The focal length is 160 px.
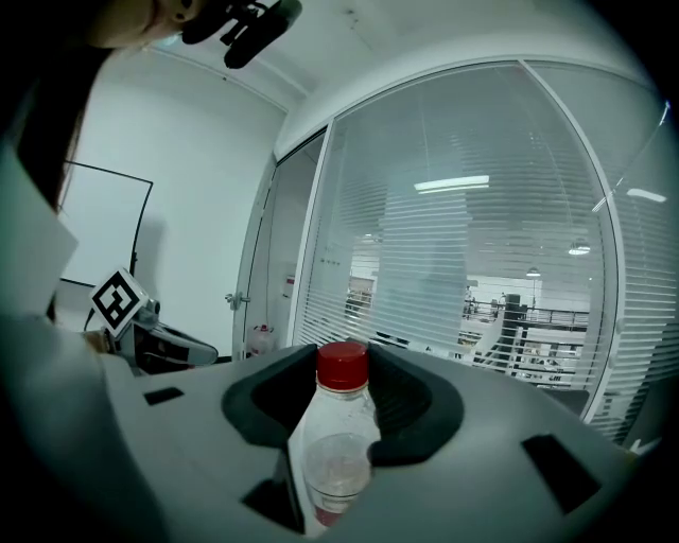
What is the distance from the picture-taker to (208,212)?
4.506ft

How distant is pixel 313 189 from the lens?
921mm

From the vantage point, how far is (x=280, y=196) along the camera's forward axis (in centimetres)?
207.9

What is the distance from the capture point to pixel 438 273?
18.86 inches

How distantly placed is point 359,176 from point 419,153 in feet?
1.01

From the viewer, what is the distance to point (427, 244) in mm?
512

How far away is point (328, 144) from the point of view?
3.027ft

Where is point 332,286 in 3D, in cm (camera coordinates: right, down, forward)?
(-3.7, 8.7, 76.9)

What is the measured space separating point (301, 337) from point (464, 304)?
2.577 feet

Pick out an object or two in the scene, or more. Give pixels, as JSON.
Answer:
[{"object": "clear bottle", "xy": [337, 447]}]

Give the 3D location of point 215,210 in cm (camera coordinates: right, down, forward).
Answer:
(-134.3, -63.1, 142.3)

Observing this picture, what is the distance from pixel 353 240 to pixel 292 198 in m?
1.89

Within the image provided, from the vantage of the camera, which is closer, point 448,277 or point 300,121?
point 448,277

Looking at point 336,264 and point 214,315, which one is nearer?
point 336,264

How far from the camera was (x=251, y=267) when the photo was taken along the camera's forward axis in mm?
1780

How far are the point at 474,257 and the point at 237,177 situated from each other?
2194 millimetres

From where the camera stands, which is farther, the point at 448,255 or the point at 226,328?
the point at 226,328

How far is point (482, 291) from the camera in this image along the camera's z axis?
1.253 ft
